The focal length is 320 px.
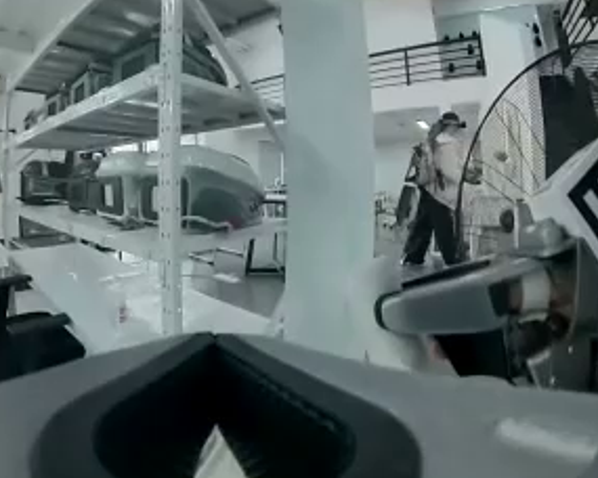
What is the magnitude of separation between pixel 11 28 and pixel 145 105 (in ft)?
10.825

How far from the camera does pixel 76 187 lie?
1.199m

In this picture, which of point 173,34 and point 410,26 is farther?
point 410,26

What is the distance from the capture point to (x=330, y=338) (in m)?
1.043

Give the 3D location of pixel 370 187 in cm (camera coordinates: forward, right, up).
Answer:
(108.4, 24.3, 16.8)

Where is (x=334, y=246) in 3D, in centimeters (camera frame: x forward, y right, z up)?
(98.3, 10.7, -2.3)

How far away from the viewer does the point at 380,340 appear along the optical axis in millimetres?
230

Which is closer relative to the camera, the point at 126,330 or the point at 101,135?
the point at 126,330

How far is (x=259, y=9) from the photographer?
3.384 ft

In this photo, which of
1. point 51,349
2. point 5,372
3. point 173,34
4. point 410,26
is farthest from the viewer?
point 410,26

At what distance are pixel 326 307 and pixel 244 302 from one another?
1539 mm

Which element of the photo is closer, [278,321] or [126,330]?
[126,330]

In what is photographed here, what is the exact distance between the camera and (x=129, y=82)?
677 millimetres

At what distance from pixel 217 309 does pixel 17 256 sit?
151.7 cm

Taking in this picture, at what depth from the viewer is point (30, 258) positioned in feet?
5.308

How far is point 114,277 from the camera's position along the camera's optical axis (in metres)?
1.572

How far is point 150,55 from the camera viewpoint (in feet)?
2.517

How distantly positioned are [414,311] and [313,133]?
82.3 centimetres

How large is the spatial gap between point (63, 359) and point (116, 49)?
1.516 m

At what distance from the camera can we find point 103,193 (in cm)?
104.6

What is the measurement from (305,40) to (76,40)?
3.650ft

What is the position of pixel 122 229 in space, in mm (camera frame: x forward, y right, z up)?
(893, -545, 14)

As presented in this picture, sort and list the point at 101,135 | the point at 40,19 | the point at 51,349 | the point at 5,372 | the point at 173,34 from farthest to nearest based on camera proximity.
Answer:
the point at 40,19
the point at 101,135
the point at 51,349
the point at 5,372
the point at 173,34
